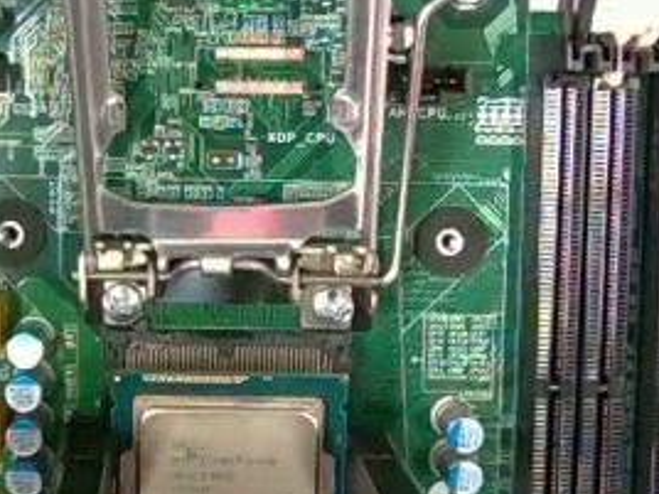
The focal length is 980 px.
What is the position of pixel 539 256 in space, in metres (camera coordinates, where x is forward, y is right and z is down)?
(0.174, 0.035, 0.001)

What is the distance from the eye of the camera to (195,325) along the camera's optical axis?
16.9 centimetres

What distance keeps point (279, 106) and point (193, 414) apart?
5.3cm

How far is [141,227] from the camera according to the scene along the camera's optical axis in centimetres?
16.4

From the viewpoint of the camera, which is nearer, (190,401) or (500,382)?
(190,401)

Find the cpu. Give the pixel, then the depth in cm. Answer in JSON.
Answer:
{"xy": [227, 492], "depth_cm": 15.9}

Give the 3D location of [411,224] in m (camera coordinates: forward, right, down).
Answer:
(0.172, 0.014, -0.004)

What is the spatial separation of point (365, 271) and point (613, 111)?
49 millimetres

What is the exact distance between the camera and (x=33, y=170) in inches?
6.41

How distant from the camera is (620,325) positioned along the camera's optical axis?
0.175 metres

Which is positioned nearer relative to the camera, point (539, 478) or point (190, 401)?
point (190, 401)

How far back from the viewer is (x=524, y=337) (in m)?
0.177

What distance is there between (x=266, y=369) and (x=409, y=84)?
0.172 feet

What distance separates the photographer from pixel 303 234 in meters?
0.166

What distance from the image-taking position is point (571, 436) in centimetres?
17.8

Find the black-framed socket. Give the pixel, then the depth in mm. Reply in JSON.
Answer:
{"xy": [222, 362], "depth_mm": 164}

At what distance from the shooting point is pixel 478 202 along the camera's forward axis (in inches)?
6.81
